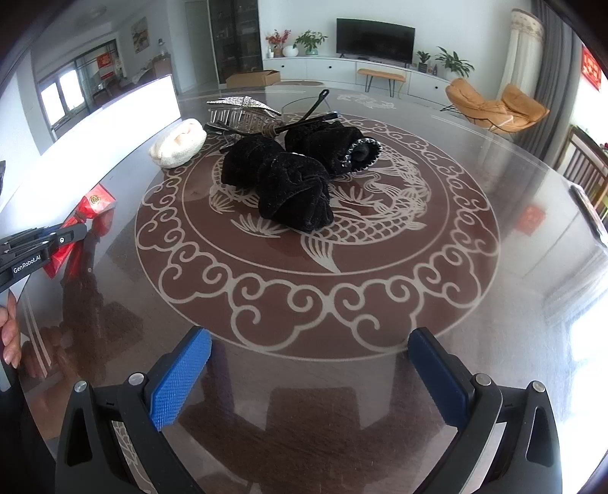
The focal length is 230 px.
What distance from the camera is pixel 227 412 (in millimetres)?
93

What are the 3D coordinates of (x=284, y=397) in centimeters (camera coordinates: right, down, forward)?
(-1.1, 6.5, 9.8)

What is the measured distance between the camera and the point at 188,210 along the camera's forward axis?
0.177m

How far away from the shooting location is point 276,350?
11.2 cm

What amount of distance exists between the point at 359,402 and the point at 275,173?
137mm

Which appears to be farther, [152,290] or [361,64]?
[361,64]

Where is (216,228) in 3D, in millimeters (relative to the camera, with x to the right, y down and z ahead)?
(-68, -24, 163)

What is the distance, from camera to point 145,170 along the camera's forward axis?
23.3 centimetres

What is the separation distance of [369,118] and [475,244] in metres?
0.248

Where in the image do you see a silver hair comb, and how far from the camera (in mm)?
(238,110), 214 mm

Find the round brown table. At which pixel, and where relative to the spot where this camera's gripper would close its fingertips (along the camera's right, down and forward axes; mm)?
(342, 304), offset (18, -12, -2)

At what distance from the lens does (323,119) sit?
0.186 metres

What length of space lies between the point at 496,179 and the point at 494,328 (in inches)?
8.59

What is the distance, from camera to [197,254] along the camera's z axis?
15.0 centimetres

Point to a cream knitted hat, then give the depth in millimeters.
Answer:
(179,143), 191 millimeters

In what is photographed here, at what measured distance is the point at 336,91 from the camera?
15.55 inches

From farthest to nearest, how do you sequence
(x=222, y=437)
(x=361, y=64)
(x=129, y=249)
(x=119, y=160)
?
(x=361, y=64)
(x=119, y=160)
(x=129, y=249)
(x=222, y=437)

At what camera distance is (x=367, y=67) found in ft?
5.992

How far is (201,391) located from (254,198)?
0.477ft

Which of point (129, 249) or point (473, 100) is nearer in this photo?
point (129, 249)
